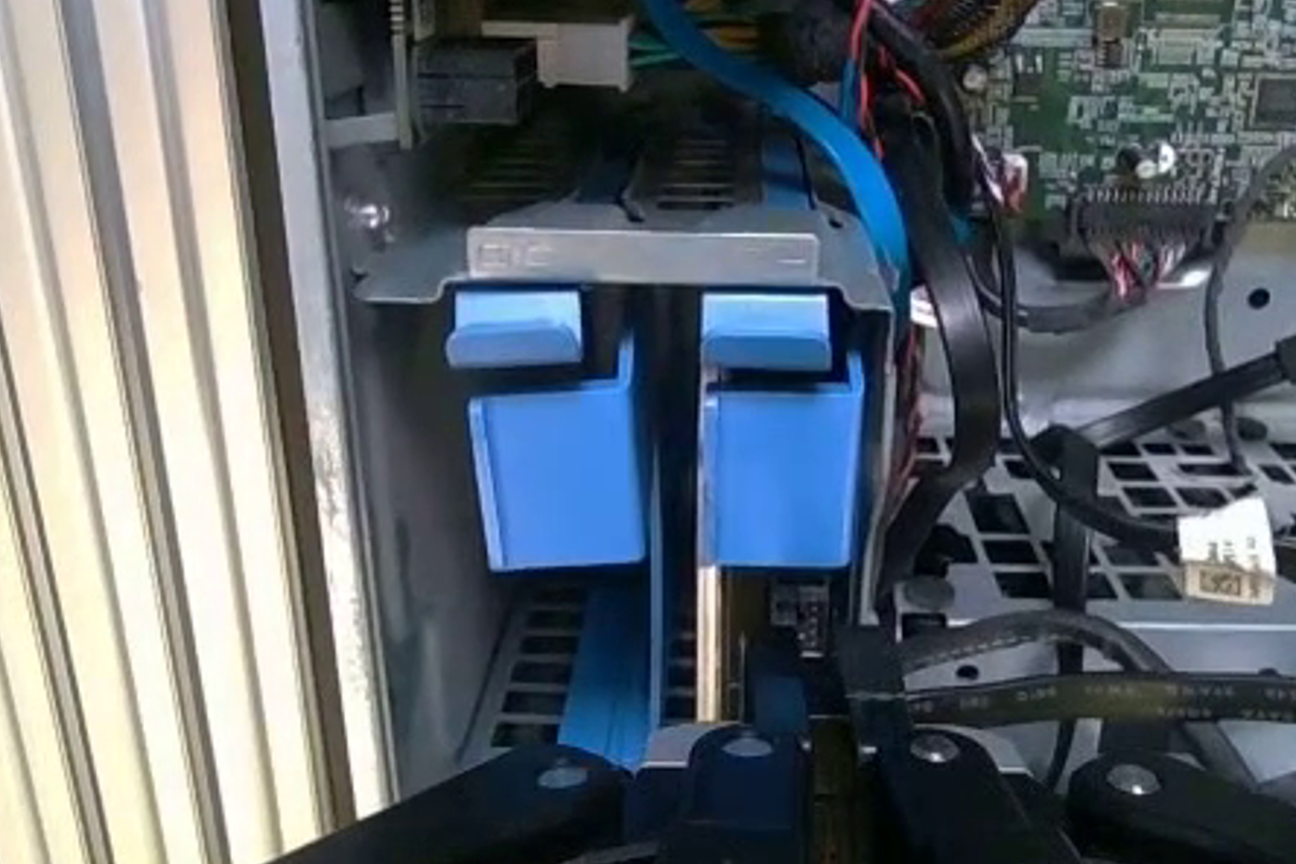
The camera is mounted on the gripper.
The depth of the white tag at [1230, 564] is 0.17 m.
